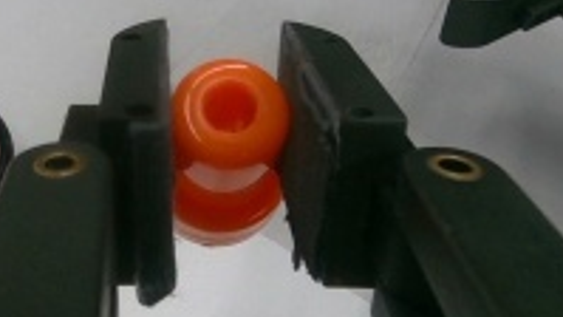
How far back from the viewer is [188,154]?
98mm

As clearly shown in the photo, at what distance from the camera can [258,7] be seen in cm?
32.7

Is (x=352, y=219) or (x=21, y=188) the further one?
(x=352, y=219)

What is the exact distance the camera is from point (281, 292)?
220 millimetres

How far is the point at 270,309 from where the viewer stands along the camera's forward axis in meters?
0.214

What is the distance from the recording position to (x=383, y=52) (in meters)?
0.336

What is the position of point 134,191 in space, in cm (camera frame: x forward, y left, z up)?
(7.9, 1.9, -0.4)

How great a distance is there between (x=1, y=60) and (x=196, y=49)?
0.298ft

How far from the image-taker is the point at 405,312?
0.268ft

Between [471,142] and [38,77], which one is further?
[471,142]

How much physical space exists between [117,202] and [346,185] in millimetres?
30

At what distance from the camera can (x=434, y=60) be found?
0.347m

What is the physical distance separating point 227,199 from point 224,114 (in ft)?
0.047

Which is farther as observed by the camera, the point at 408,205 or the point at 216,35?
the point at 216,35

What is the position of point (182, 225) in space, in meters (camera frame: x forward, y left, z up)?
(0.105, 0.017, -0.011)

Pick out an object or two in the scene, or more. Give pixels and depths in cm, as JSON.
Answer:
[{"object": "orange stamp", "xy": [227, 145], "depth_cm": 9.8}]

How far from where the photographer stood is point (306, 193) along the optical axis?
0.092 meters
